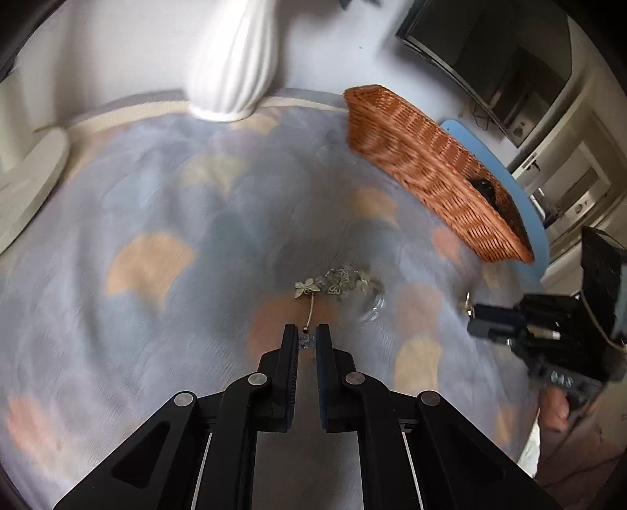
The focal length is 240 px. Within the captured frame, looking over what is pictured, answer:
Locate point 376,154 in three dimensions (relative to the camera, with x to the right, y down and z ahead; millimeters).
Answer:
(73, -121, 231)

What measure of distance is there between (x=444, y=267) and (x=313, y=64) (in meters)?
0.333

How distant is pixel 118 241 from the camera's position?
117 mm

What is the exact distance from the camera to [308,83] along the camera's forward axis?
11.68 inches

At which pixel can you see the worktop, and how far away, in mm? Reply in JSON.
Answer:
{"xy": [148, 220], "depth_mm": 131}

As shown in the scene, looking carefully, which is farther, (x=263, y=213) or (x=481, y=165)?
(x=481, y=165)

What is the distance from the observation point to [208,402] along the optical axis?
2.82 inches

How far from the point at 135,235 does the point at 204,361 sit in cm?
8.9

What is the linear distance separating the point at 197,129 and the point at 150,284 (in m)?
0.159

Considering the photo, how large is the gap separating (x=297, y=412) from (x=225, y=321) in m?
0.062

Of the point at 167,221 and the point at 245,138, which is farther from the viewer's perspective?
the point at 245,138

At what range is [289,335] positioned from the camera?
10.7 centimetres

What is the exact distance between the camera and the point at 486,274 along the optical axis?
0.798ft

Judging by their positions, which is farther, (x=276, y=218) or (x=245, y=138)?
(x=245, y=138)

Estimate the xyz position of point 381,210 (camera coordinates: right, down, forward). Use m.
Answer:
(0.068, -0.054, 0.215)

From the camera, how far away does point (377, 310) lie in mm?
159

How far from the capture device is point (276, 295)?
140 millimetres

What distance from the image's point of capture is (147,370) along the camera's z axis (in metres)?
0.093
